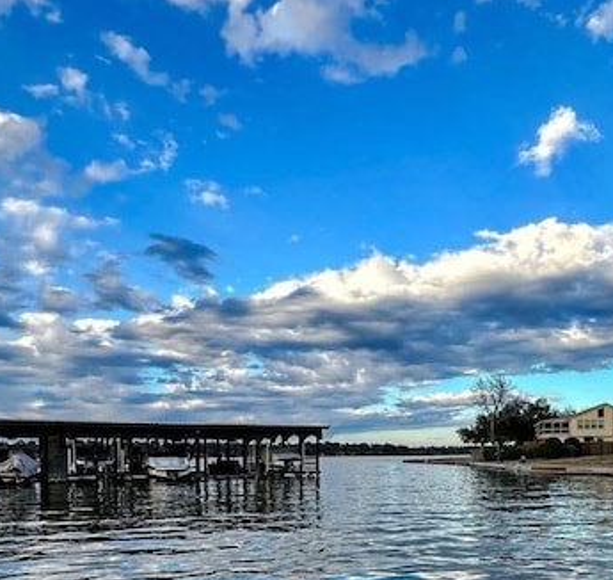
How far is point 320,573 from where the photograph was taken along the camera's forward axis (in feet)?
65.4

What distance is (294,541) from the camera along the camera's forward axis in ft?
91.6

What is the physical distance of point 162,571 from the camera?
20941 millimetres

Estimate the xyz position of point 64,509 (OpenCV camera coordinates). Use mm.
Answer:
(-12905, 11826, 47441)

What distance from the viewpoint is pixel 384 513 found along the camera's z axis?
134ft

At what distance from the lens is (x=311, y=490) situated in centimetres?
6767

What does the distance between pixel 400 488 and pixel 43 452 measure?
29.7 meters

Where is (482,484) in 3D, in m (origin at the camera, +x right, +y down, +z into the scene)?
(14.55, 16.03, 69.26)

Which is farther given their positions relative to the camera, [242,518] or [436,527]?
[242,518]

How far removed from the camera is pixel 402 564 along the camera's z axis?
21.0 metres

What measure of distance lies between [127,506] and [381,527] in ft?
70.7

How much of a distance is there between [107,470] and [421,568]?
65.3 metres

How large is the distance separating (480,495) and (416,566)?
34149 mm

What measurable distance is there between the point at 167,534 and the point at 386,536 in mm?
8108

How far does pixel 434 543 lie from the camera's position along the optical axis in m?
25.6

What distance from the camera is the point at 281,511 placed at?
44198 mm

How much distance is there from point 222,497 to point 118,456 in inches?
794

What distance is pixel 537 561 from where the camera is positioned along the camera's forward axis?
2064cm

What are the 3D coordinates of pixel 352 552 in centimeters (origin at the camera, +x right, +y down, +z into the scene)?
(135, 741, 2421)
